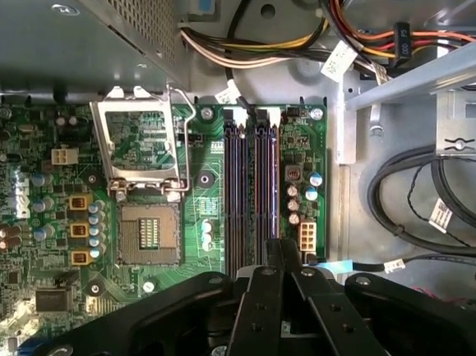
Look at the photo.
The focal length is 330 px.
(1) Could a parallel gripper set to 6 centimetres close around the CPU socket? (yes/no)
Solution: Yes.
(2) What's the distance to the power supply from the camera position?
Solution: 9.1 centimetres.
